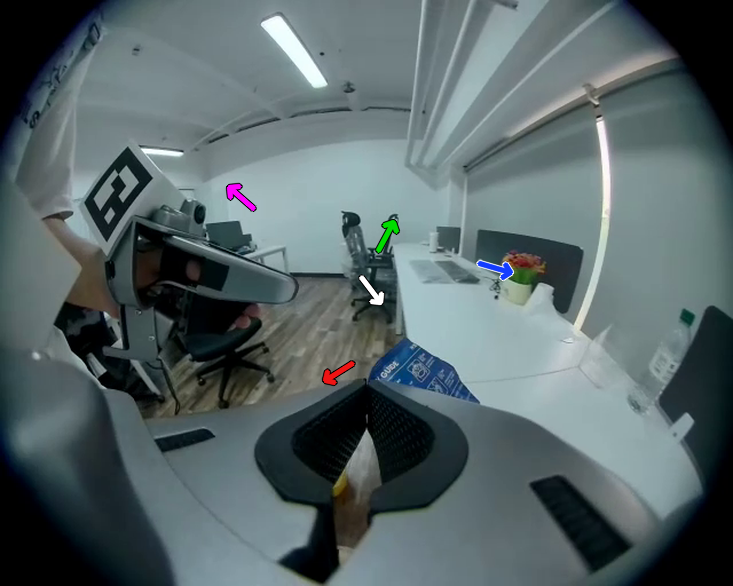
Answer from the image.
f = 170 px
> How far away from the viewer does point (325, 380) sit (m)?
1.16 meters.
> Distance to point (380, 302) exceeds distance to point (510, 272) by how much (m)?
1.48 meters.
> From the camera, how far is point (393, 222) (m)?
2.36 meters.
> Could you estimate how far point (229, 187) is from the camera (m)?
2.79 meters.
